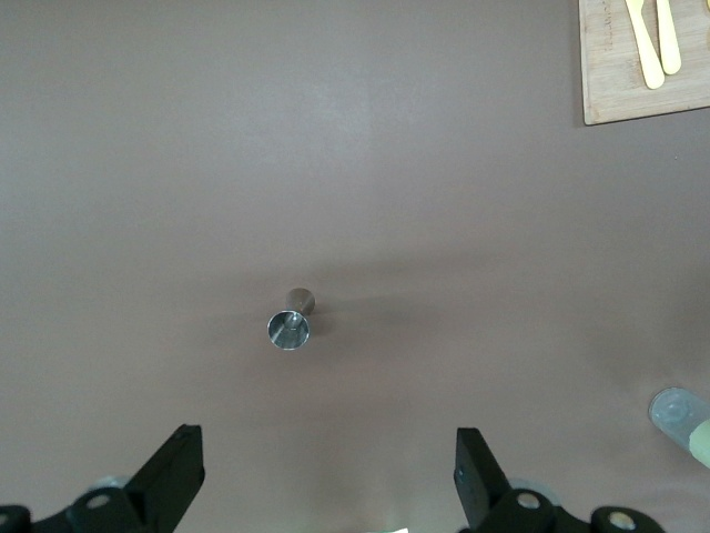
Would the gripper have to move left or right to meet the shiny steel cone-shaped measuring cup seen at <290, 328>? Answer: Left
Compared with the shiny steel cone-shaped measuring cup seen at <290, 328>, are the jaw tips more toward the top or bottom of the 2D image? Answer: Bottom
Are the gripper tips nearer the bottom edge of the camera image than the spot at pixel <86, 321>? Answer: Yes
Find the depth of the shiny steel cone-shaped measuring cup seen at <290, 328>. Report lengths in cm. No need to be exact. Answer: About 51 centimetres
